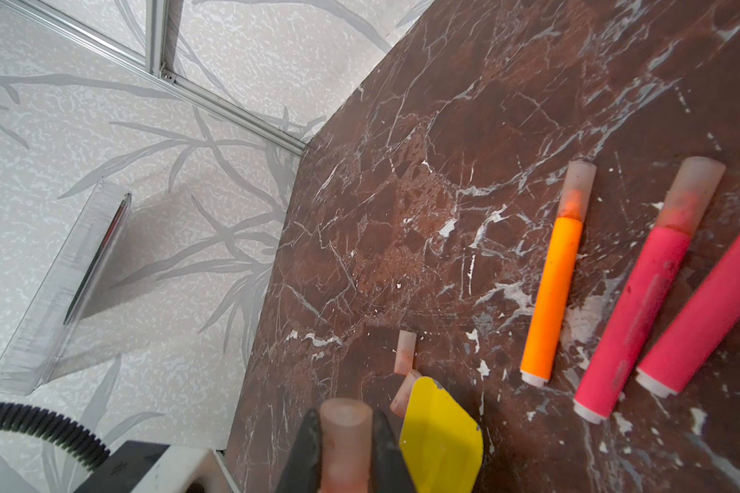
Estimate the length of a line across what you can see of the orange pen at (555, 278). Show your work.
Physical size: about 13.5 cm
Edge pixels: (532, 384), (582, 160)
Apparent size = sqrt((582 - 532)^2 + (384 - 160)^2) = 230 px
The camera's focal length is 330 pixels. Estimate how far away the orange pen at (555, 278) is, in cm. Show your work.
Distance = focal length * physical size / apparent size = 330 * 13.5 / 230 = 19.4 cm
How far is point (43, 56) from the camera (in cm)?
69.2
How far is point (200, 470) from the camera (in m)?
0.129
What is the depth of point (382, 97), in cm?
54.5
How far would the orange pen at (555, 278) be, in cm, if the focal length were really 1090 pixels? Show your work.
Distance = focal length * physical size / apparent size = 1090 * 13.5 / 230 = 64.0 cm
